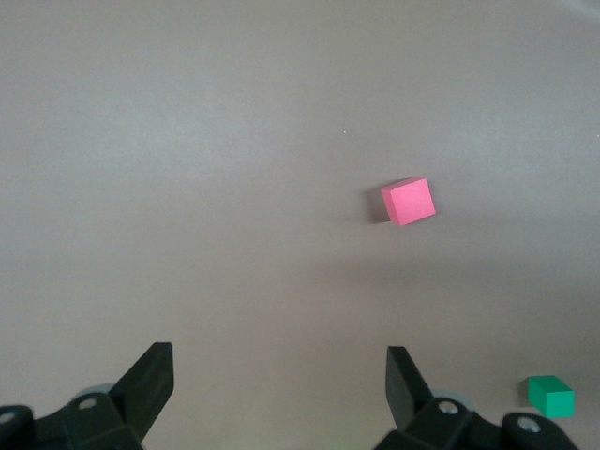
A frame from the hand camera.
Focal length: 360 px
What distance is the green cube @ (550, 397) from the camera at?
It's roughly 63.6 cm from the lens.
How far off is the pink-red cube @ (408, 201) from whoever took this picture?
The pink-red cube @ (408, 201) sits about 56.7 cm away.
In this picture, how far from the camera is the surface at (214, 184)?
That's 61.6 cm.
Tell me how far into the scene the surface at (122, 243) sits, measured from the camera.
I'd estimate 62.9 cm.
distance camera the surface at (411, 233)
I'd estimate 63.7 cm.
